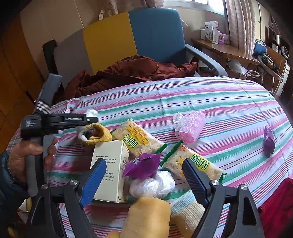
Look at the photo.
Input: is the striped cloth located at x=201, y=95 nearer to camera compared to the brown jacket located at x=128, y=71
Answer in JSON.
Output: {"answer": true}
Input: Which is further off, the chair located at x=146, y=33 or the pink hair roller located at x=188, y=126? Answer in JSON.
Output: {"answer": "chair"}
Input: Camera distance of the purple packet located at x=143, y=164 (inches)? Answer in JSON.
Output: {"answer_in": 5.7}
